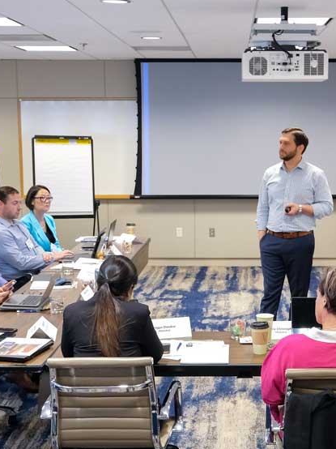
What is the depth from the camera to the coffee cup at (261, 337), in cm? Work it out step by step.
Edges: (260, 320), (260, 354)
Actual span across the view ≈ 16.2 cm
Span in pixels = 354 - 320 = 34 px
Focal length ≈ 760 px
Depth = focal length · actual span / span in pixels = 760 · 16.2 / 34 = 362.1 cm
